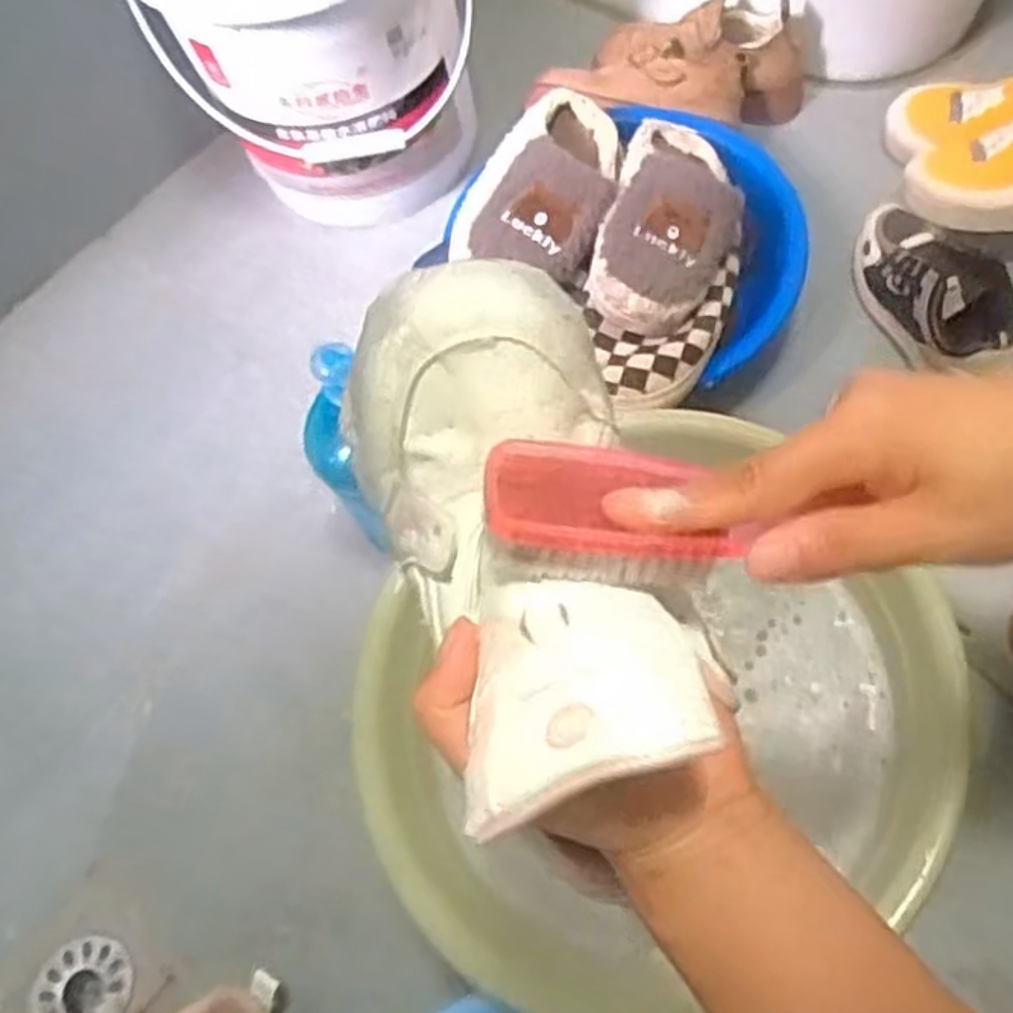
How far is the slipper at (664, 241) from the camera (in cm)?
83.8
